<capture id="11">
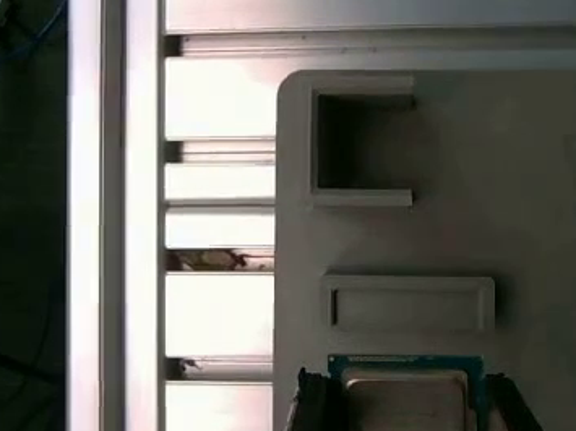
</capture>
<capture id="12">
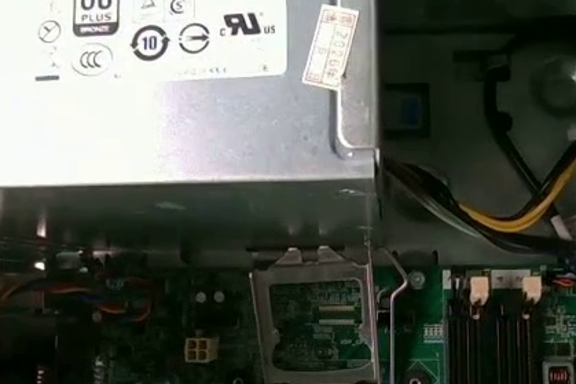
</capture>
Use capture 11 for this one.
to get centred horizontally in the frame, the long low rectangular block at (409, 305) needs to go left.
